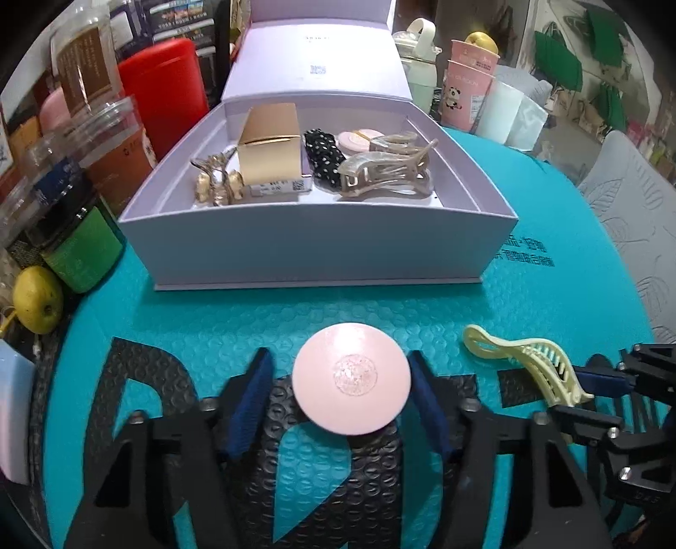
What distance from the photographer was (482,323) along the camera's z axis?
144 millimetres

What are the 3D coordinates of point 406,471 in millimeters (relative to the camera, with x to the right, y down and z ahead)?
(33, 87, 96)

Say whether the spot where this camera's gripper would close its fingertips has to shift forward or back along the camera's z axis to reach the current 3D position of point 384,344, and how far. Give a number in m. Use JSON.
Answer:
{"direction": "back", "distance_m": 0.022}

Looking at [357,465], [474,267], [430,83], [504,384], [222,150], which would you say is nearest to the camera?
[357,465]

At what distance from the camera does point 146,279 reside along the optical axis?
148 mm

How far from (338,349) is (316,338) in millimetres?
11

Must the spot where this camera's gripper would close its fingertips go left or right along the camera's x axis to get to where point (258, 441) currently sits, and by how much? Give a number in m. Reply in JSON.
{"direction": "left", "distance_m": 0.036}

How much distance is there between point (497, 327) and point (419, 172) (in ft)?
0.447

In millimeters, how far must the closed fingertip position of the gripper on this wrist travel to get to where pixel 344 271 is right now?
45

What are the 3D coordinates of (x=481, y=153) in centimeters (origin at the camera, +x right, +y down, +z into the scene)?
(20.6, -18.8, 29.2)

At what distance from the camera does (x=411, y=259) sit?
0.140m

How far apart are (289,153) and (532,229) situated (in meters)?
0.244

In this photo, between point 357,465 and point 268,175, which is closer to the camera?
point 357,465

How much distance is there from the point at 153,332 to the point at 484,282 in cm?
22.1

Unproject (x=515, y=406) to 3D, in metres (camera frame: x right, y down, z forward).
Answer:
(0.104, 0.070, 0.112)

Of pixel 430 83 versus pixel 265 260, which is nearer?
pixel 265 260

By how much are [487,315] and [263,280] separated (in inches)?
5.57

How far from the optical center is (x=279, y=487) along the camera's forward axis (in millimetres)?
89

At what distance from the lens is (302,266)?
13.8cm

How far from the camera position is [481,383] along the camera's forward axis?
4.78 inches

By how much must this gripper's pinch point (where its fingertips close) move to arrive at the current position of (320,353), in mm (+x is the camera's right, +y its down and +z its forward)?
(-7, -7, -24)

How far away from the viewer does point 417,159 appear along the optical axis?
18.1cm

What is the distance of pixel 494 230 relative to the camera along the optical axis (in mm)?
124

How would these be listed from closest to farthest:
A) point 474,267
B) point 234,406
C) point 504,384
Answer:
point 234,406, point 504,384, point 474,267

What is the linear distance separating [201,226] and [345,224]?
6.9cm

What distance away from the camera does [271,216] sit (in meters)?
0.110

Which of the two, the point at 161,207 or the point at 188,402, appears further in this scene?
the point at 161,207
